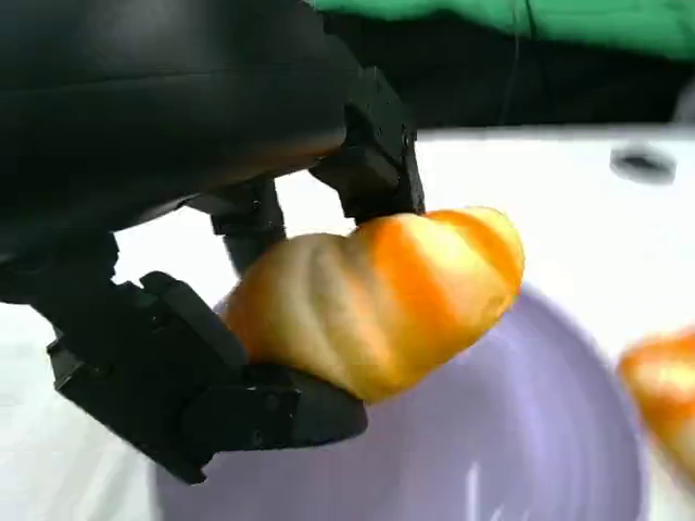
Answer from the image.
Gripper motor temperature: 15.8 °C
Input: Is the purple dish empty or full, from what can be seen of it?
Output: The part of the purple dish that can be seen looks empty.
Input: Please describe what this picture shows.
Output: Black robotic fingers are around a bread-like item coloured orange and cream, above a round purple dish on a white surface. A similar item is partly in view at the right edge. Something bright green is at the top, in front of or above a dark background.
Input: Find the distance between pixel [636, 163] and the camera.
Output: Measured from the camera, pixel [636, 163] is 42 cm away.
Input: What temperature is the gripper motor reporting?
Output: The gripper motor is reporting 15.8 °C.
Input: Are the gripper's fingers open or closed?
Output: The fingers are closed around an object.
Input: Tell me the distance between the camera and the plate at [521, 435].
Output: The plate at [521, 435] has a depth from the camera of 19 cm.
